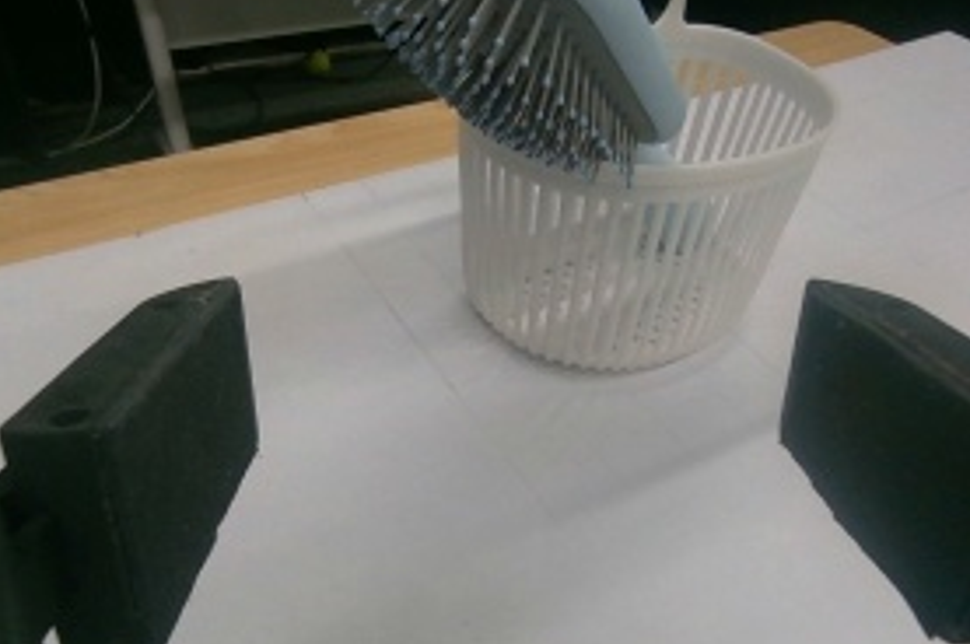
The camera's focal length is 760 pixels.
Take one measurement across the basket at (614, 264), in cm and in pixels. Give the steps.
Actual size ≈ 15.7 cm
Opposite edges: (484, 314), (806, 66)
Size in pixels = √((806 - 484)² + (314 - 66)²) = 406 px
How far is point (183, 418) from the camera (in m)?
0.086
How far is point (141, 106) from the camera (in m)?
1.658
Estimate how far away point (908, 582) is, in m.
0.086
